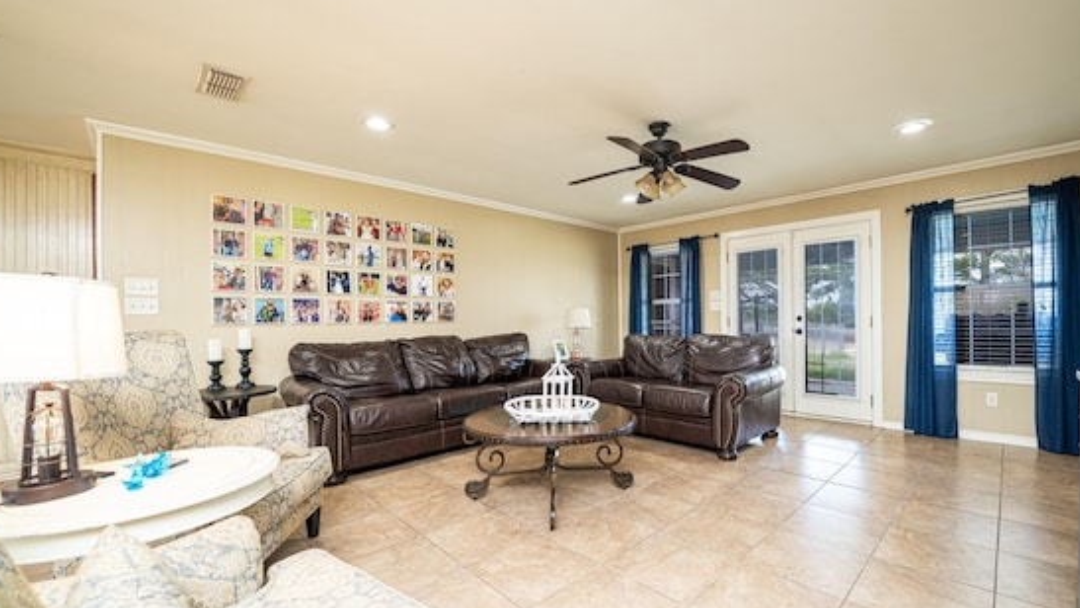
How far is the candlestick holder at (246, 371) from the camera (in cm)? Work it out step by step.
Edges: (245, 349), (245, 389)
Actual size ≈ 31.0 cm
Size in the image = 389 - 349 = 40 px
Focal length ≈ 470 px
Depth = focal length * actual size / size in the image = 470 * 31.0 / 40 = 364.2 cm
